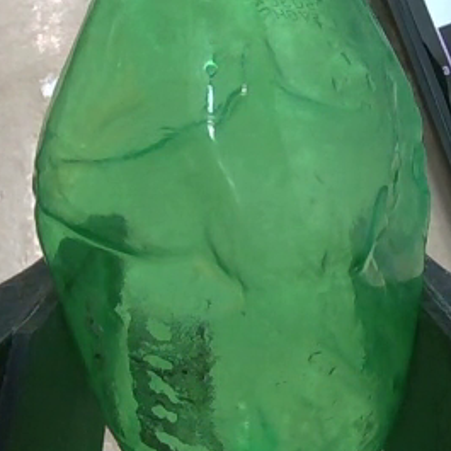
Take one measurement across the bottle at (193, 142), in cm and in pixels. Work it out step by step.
Physical size ≈ 5.2 cm
Endpoints: (39, 142), (422, 142)
Size in pixels = 422 - 39 = 383 px
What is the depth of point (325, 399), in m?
0.088
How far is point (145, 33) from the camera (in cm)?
7.8
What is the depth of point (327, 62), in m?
0.080
